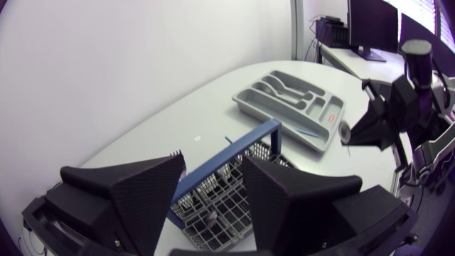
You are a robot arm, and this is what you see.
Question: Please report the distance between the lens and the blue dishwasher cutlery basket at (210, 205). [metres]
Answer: 0.234 m

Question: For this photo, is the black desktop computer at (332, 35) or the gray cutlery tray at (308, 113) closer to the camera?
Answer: the gray cutlery tray

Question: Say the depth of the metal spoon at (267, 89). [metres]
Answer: 0.608 m

